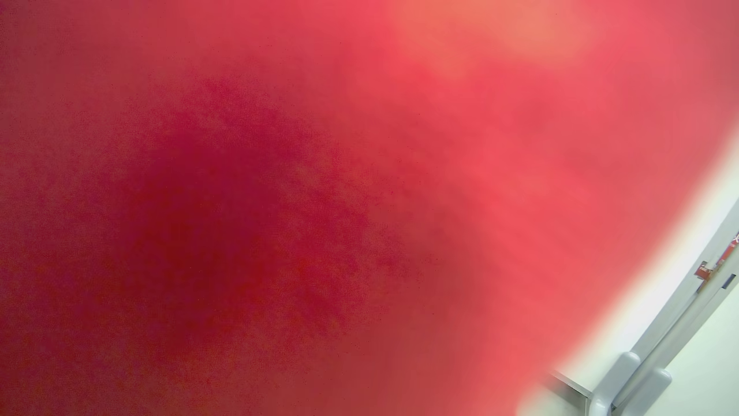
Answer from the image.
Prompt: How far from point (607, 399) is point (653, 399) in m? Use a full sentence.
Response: A straight line from point (653, 399) to point (607, 399) would be 0.095 metres long.

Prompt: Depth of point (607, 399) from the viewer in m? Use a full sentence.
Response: In camera coordinates, point (607, 399) has a depth of 0.664 metres.

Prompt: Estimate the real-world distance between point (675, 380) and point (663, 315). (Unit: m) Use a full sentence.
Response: The direct distance between point (675, 380) and point (663, 315) works out to 0.157 metres.

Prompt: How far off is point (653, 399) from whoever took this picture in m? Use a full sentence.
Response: The photo places point (653, 399) at a depth of 0.608 metres.

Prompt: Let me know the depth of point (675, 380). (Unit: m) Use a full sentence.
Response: From where the picture was taken, point (675, 380) is about 0.591 metres away.

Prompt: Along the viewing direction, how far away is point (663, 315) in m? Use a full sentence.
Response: The depth of point (663, 315) is 0.597 metres.

